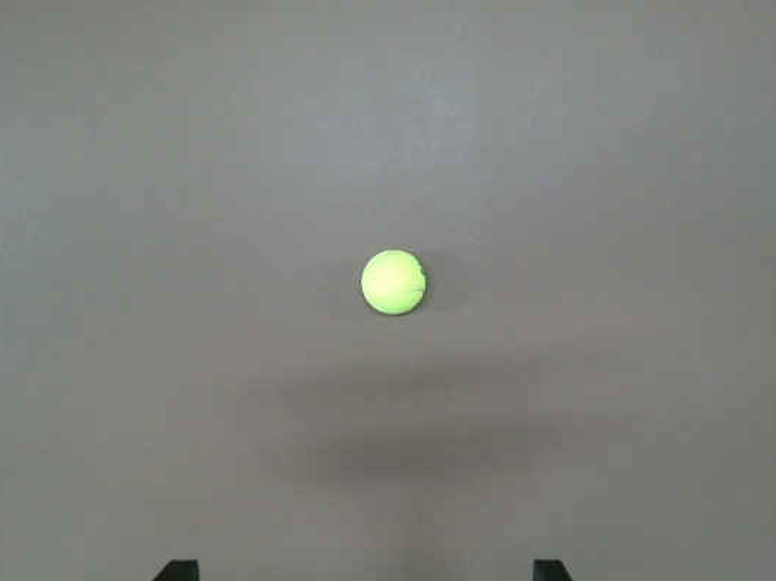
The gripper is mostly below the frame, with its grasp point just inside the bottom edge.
forward distance from fingertips along the gripper's axis to the tennis ball: 420mm.
